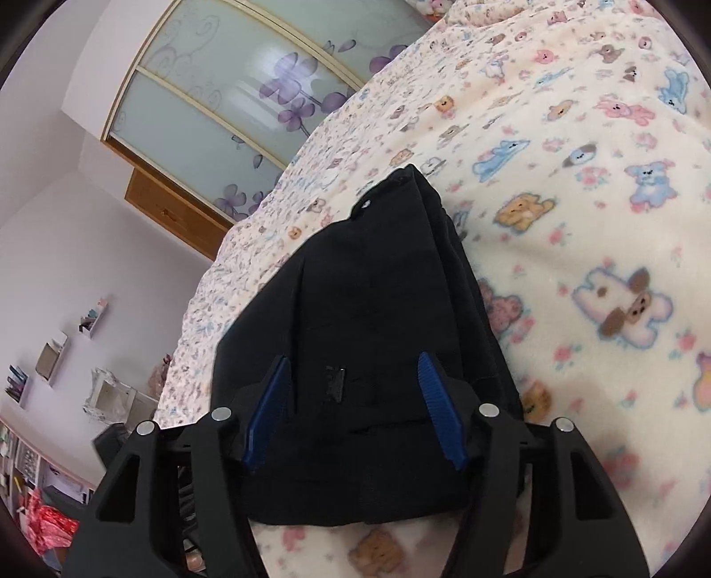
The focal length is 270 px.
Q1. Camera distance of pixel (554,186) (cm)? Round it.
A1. roughly 11 centimetres

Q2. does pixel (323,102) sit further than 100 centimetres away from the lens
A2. yes

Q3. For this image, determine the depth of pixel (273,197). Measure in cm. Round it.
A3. roughly 101 centimetres

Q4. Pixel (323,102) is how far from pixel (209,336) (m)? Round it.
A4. roughly 1.82 metres

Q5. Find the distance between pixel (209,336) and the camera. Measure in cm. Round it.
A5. roughly 61 centimetres

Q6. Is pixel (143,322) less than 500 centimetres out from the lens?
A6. yes

